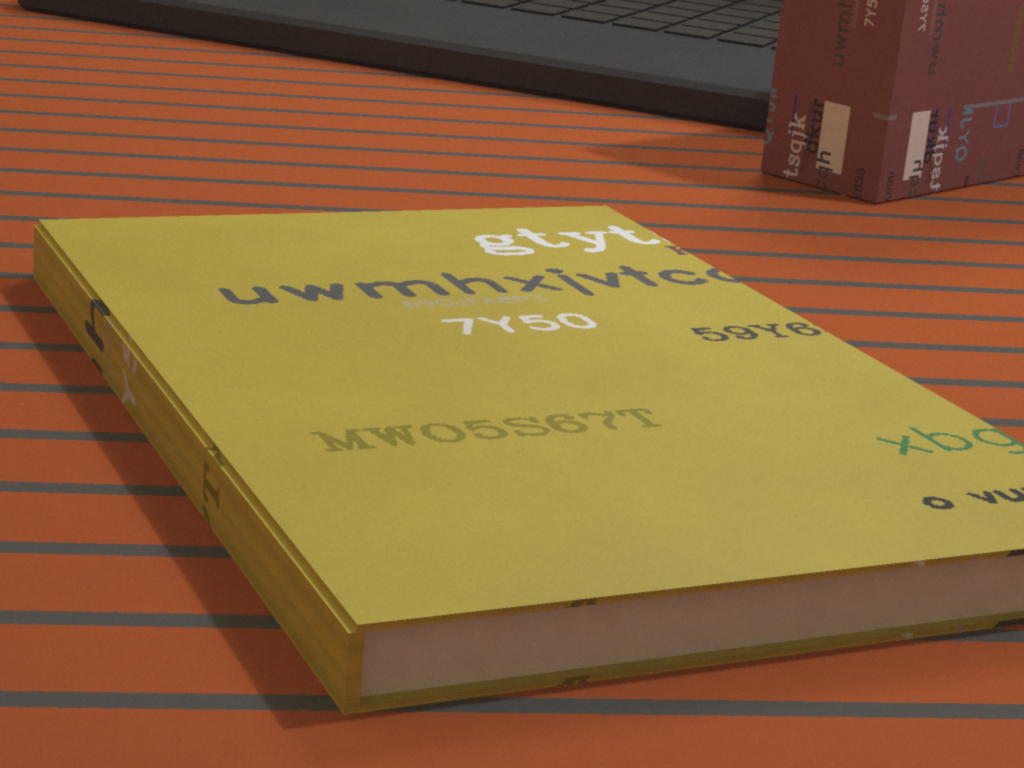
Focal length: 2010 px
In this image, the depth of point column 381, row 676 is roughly 0.242m.
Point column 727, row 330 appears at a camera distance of 0.362m.
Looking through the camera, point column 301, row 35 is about 0.646m away.
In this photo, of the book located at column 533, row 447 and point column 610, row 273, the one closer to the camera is the book located at column 533, row 447.
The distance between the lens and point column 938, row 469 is 0.303m.
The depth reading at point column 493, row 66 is 0.623m.
